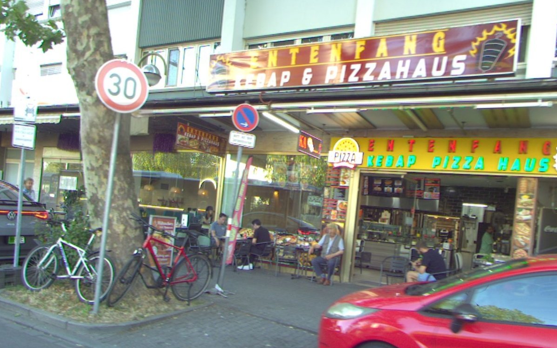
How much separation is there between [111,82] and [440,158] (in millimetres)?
6432

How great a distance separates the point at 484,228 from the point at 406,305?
38.5 feet

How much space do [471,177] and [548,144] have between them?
143 cm

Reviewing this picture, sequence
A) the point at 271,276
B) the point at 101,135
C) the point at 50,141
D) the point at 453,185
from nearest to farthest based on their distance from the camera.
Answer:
1. the point at 101,135
2. the point at 271,276
3. the point at 453,185
4. the point at 50,141

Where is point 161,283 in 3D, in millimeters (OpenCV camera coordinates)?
(-1633, 1481, 6329)

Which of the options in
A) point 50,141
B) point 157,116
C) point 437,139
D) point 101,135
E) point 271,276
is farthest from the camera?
point 50,141

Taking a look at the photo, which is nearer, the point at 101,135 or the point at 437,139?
the point at 101,135

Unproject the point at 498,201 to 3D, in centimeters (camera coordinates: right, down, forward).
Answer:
(676, 84, 1405)

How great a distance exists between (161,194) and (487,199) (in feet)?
44.9

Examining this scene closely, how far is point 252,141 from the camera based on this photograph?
11834mm

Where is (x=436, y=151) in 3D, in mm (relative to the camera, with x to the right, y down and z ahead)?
(3196, -435, 9370)

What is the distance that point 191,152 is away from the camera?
12848 millimetres

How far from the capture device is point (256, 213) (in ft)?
41.6

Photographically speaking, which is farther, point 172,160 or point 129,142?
point 172,160

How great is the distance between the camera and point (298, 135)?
11171mm

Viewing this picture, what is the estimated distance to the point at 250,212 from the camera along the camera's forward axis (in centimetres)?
1245

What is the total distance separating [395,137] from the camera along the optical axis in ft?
32.5

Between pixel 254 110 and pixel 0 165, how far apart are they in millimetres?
14660

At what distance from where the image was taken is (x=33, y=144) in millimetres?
6448

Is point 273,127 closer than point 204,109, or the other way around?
point 204,109

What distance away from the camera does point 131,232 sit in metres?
6.25

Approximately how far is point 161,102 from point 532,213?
25.8 feet

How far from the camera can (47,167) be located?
16.6 m
